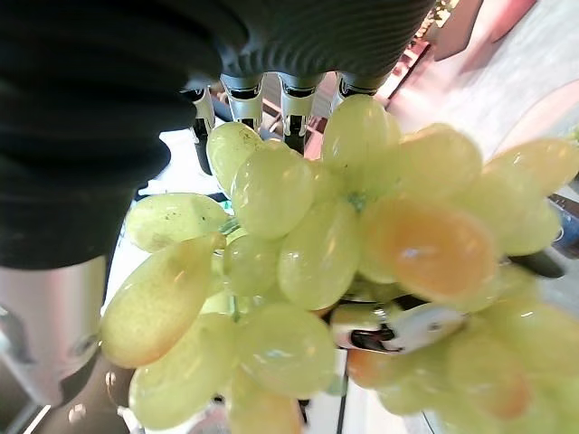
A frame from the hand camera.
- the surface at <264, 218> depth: 0.08 metres
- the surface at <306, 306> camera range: 0.08 metres
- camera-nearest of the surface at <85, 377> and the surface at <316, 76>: the surface at <85, 377>
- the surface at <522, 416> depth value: 0.07 metres
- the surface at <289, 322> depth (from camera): 0.09 metres
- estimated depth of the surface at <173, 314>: 0.07 metres
